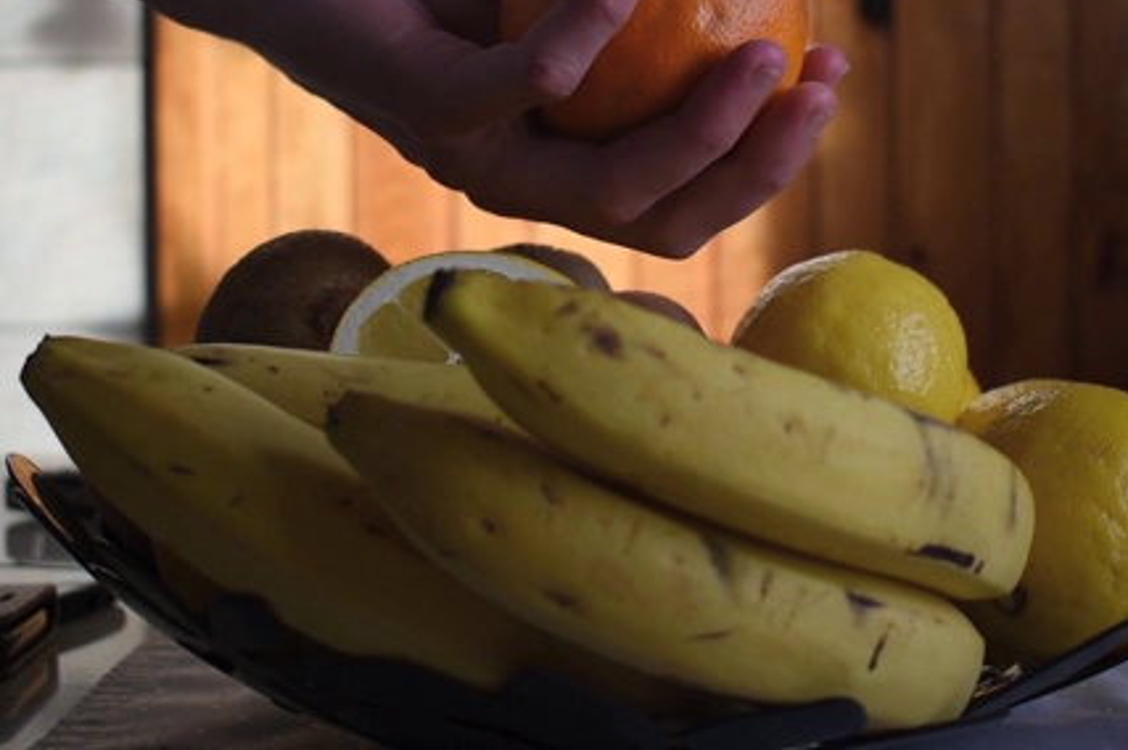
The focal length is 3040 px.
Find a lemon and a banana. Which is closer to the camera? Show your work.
Lemon: at (1094, 516), depth ≈ 75.7 cm
Banana: at (281, 516), depth ≈ 66.4 cm
Compare the depths: 66.4 < 75.7
Answer: banana
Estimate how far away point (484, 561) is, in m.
0.622
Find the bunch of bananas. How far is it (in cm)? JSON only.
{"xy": [561, 500], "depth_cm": 63.2}
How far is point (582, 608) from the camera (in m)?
0.627
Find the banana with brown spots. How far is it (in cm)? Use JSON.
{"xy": [656, 574], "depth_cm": 63.4}
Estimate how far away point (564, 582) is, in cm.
62.6
